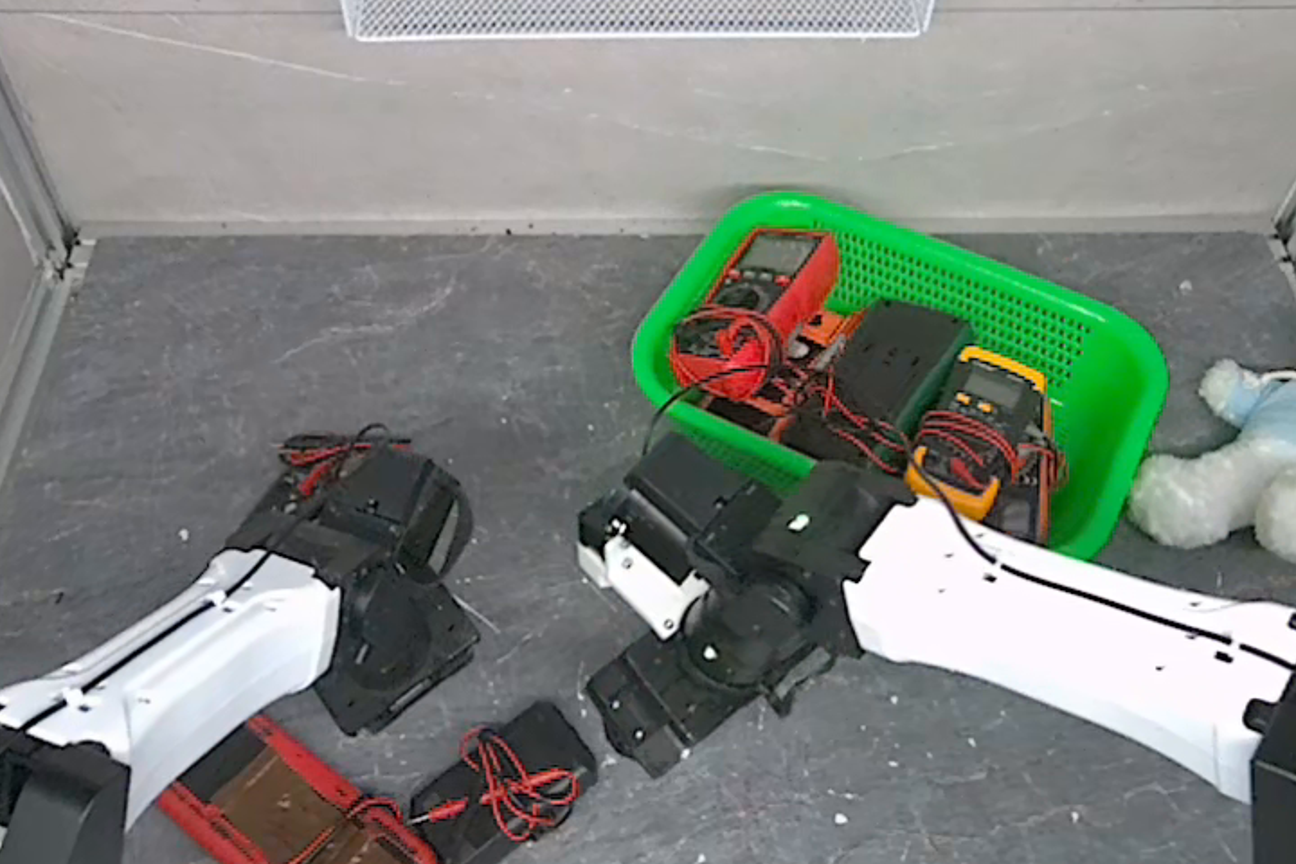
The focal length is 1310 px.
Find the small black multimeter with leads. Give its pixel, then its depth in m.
(510, 780), 0.855 m
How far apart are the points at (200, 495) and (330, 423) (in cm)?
11.8
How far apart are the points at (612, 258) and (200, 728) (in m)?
0.729
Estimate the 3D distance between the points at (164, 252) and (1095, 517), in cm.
83.4
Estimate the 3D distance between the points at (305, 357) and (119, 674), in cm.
63.2
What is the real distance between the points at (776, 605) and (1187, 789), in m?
0.471
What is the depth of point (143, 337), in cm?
115.9
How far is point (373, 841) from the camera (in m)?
0.832
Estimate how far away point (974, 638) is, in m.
0.555
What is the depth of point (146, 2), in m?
1.080
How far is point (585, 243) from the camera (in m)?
1.220
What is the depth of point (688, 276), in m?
1.071
